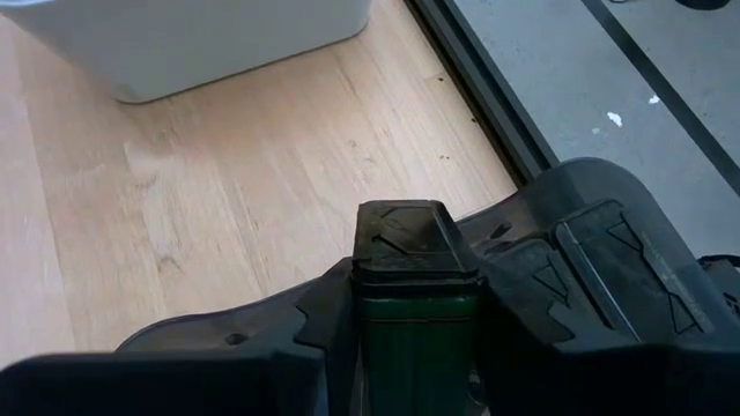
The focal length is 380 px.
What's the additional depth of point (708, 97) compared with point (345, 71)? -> 1035 mm.
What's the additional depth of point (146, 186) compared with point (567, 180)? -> 77 mm.
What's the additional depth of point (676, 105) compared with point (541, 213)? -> 1115 mm.
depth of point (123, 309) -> 191 mm.
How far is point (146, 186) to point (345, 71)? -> 139 mm.
